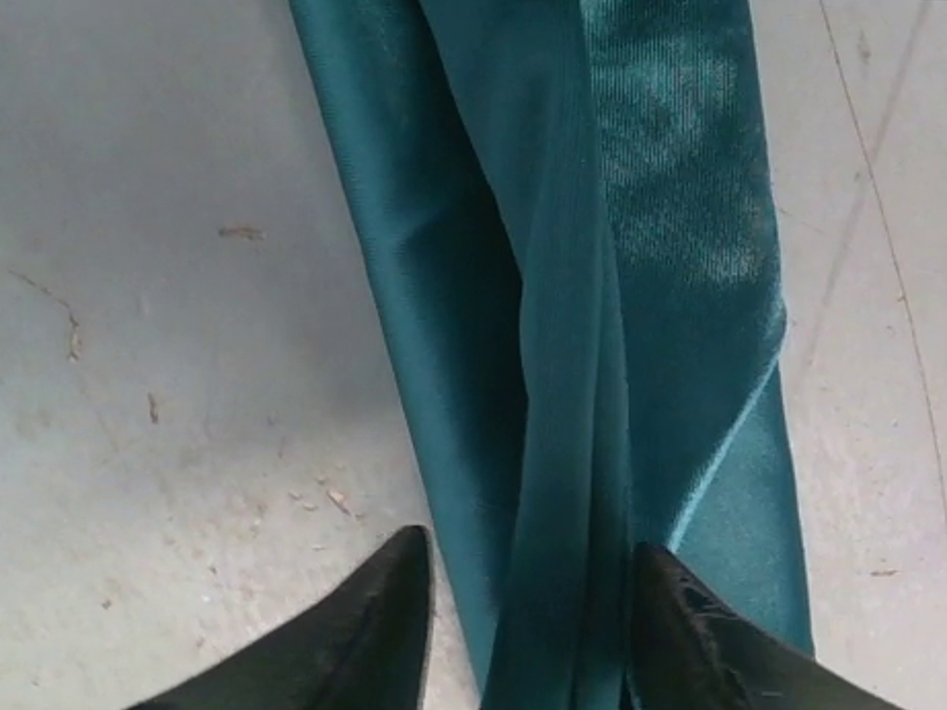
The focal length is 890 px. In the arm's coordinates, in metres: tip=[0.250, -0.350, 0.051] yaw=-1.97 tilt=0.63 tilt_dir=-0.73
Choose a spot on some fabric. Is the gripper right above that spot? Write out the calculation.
Fabric: at (541, 99)
Where the gripper would land: (527, 562)
Error right in the image ≈ 0.005 m
Error up in the image ≈ 0.074 m
Image right, in the arm's axes = (cos(yaw), sin(yaw)) = (cos(-1.97), sin(-1.97)) = (-0.389, -0.921)
Image up, in the arm's axes = (-sin(yaw), cos(yaw)) = (0.921, -0.389)
Move = error right * image right + error up * image up = 0.005 * (-0.389, -0.921) + 0.074 * (0.921, -0.389) = (0.066, -0.033) m
Goal = tip + move = (0.250, -0.350) + (0.066, -0.033) = (0.316, -0.383) m
Distance to move = sqrt(0.066^2 + (-0.033)^2) = 0.074 m
Lined up (within 0.02 m)? 0.074 >= 0.02, so no
